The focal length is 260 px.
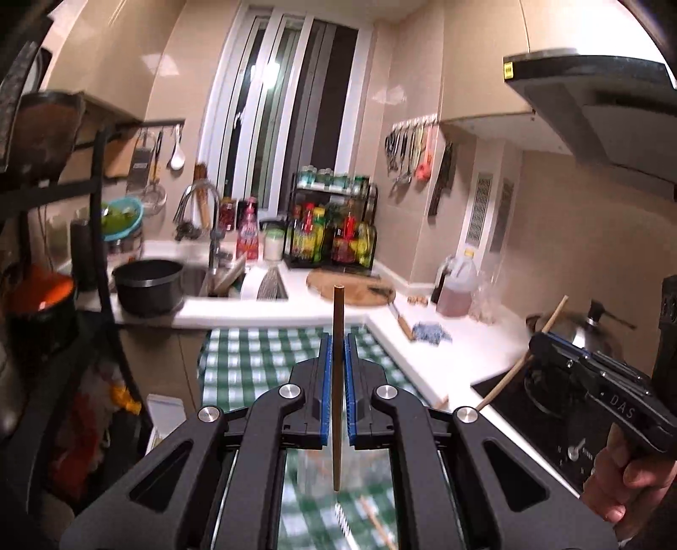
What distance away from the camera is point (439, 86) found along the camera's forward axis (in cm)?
74.0

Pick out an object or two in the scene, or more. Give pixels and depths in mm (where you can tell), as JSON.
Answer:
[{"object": "dark brown chopstick", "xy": [337, 381]}, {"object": "round wooden board", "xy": [347, 288]}, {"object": "oil jug", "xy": [459, 284], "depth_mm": 854}, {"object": "blue cloth", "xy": [432, 332], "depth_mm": 712}, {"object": "knife", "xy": [402, 322], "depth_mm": 770}, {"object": "green checked cloth", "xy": [262, 360], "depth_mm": 609}]

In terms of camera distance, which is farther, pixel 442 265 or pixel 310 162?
pixel 310 162

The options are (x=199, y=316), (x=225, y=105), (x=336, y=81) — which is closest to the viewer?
(x=199, y=316)

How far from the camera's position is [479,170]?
2.874 feet

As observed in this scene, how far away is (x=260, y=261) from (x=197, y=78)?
3.182 ft

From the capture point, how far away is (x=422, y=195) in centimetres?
91.5

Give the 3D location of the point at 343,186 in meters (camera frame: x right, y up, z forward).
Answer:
(0.021, 0.397, 1.123)

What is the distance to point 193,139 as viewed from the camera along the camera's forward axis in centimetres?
93.4

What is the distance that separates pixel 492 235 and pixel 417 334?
51.8 centimetres

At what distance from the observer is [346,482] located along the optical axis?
325 mm

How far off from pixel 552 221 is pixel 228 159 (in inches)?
57.35

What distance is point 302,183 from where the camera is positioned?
1055 mm

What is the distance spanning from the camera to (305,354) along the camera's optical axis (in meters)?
0.660

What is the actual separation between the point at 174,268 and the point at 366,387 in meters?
0.774

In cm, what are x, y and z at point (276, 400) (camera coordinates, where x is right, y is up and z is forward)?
(-1.9, -3.8, 7.2)

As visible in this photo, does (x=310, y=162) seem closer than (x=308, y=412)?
No

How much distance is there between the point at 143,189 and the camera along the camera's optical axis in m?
0.906
